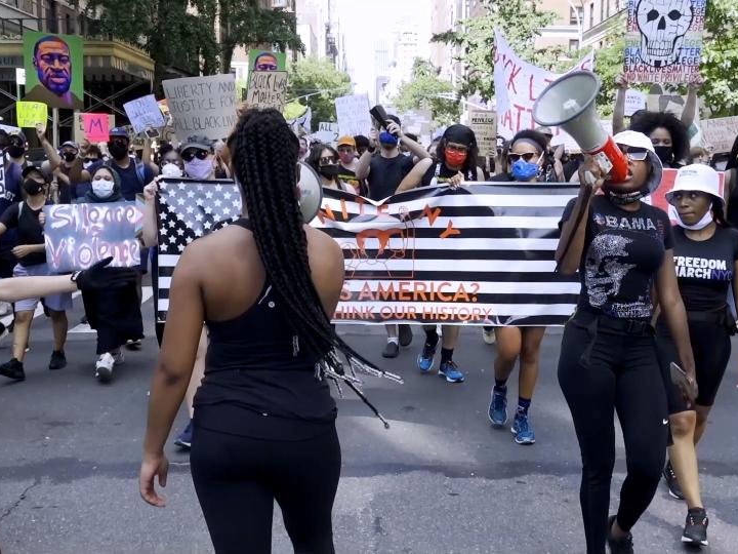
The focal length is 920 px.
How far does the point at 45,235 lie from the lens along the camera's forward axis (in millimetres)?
7302

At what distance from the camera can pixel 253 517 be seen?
99.0 inches

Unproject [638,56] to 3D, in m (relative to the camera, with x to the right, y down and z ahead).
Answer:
(2.53, -2.07, 8.52)

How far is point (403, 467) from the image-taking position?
5.38 meters

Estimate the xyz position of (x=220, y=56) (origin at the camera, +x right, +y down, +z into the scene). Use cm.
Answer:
(-622, -924, 3873)

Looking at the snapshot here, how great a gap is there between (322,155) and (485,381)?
2.43 meters

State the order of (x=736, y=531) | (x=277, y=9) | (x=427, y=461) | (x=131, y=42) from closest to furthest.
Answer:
(x=736, y=531), (x=427, y=461), (x=131, y=42), (x=277, y=9)

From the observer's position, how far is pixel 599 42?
53.5 metres

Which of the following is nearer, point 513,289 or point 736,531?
point 736,531

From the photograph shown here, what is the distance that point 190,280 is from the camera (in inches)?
98.6

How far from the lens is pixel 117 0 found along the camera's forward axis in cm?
3084

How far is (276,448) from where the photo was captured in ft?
8.15

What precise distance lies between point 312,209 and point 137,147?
461 inches

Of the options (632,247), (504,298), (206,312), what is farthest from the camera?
(504,298)

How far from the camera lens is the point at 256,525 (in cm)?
252

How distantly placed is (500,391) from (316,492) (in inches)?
144

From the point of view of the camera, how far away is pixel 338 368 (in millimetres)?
2816

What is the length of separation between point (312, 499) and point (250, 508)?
18 centimetres

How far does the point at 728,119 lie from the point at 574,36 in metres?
59.0

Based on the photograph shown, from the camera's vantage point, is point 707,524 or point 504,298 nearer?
point 707,524

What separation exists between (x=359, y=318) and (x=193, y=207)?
58.6 inches

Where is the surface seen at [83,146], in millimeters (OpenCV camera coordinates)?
(-4002, -1834, 13006)

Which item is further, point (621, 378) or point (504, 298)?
point (504, 298)
